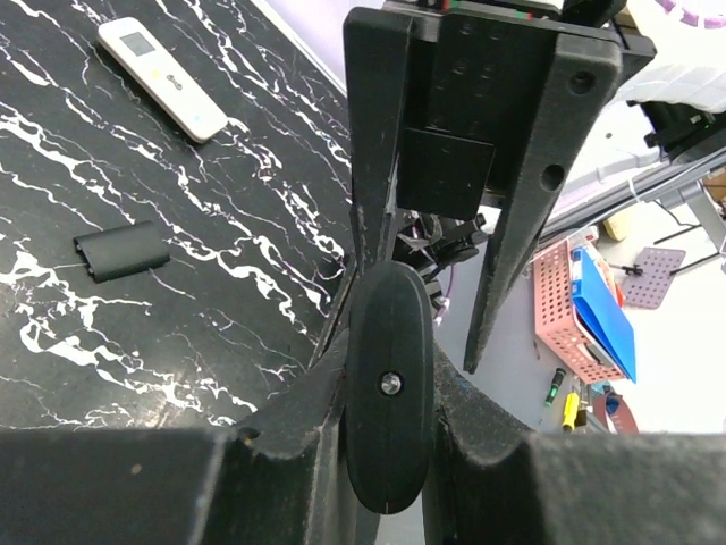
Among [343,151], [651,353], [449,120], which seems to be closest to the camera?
[449,120]

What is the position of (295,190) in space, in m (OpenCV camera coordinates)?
(-0.079, -0.097, 0.589)

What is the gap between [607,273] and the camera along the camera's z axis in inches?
40.56

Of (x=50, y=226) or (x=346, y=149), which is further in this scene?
(x=346, y=149)

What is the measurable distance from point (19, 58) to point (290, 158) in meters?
0.27

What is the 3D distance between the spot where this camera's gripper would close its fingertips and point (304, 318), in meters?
0.38

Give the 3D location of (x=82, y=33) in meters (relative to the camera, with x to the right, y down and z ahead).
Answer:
(-0.262, -0.223, 0.475)

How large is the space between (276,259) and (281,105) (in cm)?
22.9

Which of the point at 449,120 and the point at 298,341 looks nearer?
the point at 449,120

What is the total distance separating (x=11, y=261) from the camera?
0.36 meters

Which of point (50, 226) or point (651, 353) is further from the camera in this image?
point (651, 353)

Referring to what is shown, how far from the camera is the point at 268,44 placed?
2.186 ft

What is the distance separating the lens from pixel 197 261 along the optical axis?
1.503 ft

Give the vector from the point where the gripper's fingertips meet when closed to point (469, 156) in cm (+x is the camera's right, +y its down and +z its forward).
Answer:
(3.7, -6.8, 5.4)

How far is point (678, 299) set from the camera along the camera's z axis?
2572mm

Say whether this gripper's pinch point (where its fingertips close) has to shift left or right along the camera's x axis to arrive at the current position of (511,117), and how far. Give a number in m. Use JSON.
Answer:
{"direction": "right", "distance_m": 0.049}

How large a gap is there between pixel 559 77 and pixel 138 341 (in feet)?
1.17

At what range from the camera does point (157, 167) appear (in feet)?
1.54

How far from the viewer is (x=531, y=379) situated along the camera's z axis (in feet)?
2.60

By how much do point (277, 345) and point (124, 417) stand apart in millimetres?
150

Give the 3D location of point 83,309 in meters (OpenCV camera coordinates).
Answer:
(-0.207, 0.027, 0.376)

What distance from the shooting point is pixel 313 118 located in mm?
670

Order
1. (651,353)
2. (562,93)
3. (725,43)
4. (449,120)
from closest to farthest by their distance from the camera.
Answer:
1. (562,93)
2. (449,120)
3. (725,43)
4. (651,353)

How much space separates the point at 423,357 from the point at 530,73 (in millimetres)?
128

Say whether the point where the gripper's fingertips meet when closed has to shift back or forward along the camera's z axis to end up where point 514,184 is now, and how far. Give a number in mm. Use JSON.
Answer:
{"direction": "forward", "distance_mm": 29}

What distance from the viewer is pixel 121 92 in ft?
1.57

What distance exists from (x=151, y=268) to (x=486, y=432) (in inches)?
15.94
